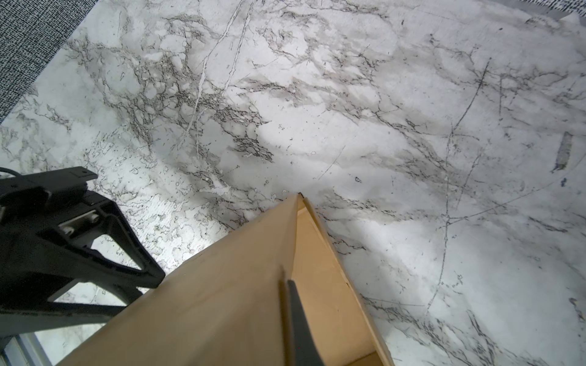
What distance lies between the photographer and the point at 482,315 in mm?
200

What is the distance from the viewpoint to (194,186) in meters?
0.30

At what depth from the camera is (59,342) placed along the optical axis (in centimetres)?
28.5

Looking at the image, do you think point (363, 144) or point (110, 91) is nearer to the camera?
point (363, 144)

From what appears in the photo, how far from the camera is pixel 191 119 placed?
0.33 metres

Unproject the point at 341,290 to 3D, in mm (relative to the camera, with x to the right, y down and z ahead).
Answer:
(62, 117, 227)

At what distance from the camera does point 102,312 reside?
0.527 feet

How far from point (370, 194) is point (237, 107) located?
22.2 centimetres

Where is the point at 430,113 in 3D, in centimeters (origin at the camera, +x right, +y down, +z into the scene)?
(18.1, -7.4, 25.5)

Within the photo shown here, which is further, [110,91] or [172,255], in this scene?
[110,91]

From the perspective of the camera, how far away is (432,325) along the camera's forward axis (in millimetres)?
205

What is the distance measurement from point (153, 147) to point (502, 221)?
46.4cm

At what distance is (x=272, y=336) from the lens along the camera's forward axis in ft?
0.21

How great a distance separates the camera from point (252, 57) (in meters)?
0.33

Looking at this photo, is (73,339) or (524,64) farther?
(73,339)

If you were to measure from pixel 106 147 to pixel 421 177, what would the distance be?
484mm

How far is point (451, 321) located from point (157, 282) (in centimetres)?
27.5

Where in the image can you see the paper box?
[222, 301]
